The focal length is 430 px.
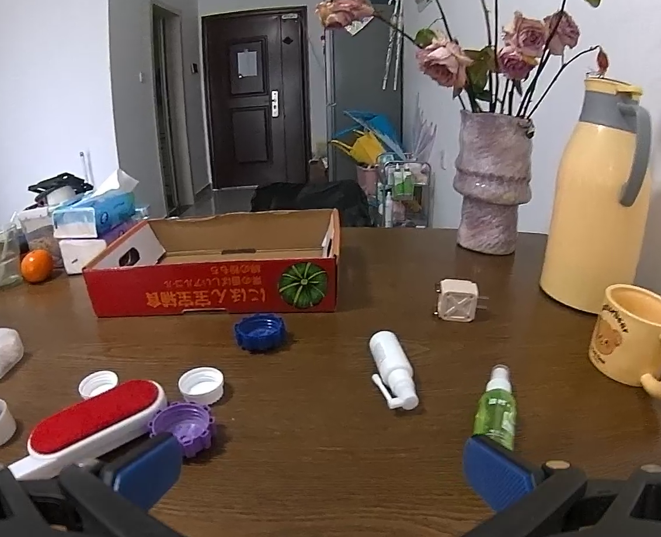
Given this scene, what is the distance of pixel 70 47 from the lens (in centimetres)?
234.2

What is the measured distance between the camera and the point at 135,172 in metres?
3.01

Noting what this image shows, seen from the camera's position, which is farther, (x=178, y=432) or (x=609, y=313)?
(x=609, y=313)

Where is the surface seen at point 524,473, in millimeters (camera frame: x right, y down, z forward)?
(47, 48, 88)

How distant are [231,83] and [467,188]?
453.1 cm

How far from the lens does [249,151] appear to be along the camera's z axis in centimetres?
483.5

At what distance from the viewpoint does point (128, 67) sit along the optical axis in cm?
274.9

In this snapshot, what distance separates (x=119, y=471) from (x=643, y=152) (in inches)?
21.42

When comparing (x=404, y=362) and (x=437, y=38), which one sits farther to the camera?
(x=437, y=38)

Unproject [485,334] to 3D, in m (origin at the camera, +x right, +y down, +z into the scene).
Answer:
(0.177, 0.071, 0.469)

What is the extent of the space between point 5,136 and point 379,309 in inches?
133.09

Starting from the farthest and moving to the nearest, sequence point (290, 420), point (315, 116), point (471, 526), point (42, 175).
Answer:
point (315, 116)
point (42, 175)
point (290, 420)
point (471, 526)

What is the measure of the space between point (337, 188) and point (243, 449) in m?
1.58

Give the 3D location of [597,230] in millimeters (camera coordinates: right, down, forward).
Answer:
(337, -60, 478)

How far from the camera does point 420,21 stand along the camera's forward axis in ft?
7.39

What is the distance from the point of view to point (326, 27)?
1.792 ft

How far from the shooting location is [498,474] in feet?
0.33

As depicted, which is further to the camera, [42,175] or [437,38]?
[42,175]

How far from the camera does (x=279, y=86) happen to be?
4576 mm

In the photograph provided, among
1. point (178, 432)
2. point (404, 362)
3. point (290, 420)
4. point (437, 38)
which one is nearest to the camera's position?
point (178, 432)

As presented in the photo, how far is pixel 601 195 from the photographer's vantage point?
0.46 metres

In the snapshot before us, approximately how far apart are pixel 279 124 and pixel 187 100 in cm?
109.5

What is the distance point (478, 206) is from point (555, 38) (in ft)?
1.03
